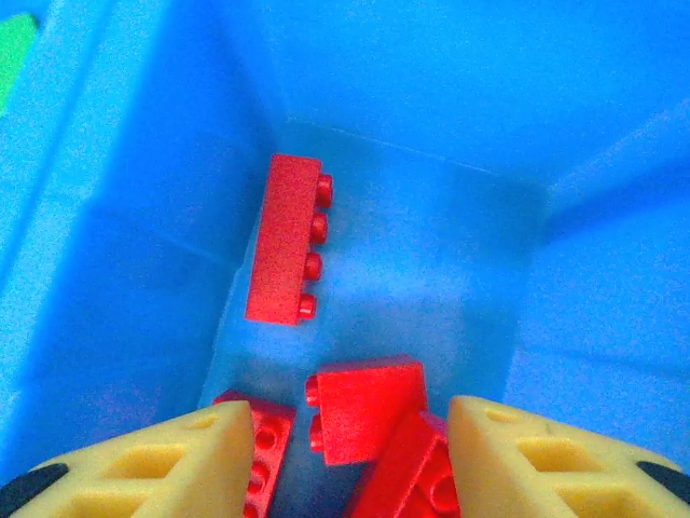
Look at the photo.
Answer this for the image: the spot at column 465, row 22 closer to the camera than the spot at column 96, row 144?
nope
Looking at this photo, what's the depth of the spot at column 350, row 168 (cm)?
19.1
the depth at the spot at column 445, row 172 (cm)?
19.1
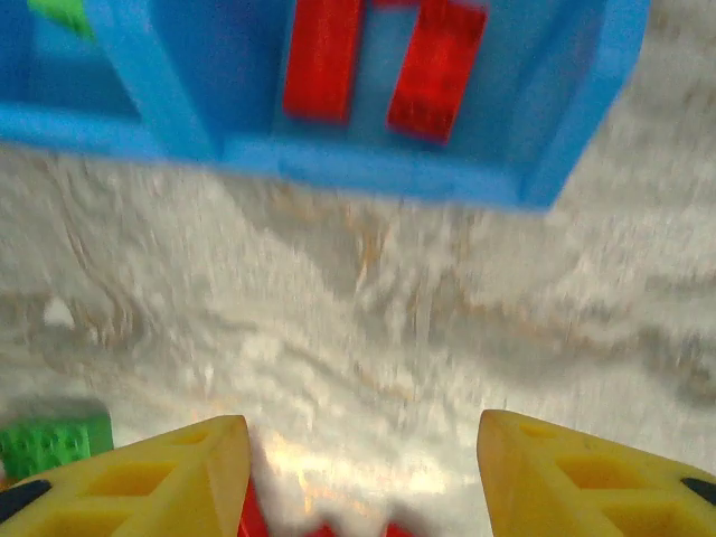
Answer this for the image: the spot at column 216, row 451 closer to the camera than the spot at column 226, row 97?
yep
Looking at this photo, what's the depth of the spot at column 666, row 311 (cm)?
22.0
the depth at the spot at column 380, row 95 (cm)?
22.9
